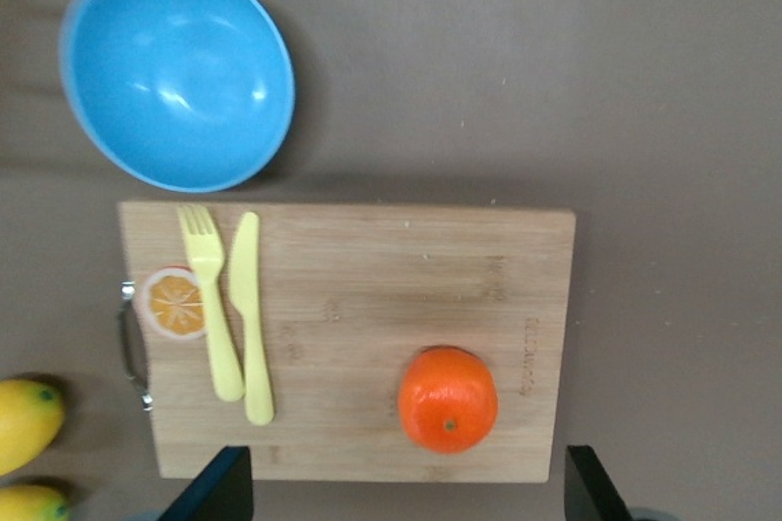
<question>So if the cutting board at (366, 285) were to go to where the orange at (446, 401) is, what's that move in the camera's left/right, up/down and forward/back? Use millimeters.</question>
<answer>59 mm right, 78 mm down, 31 mm back</answer>
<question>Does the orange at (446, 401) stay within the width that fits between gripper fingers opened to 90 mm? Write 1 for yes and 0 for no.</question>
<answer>1</answer>
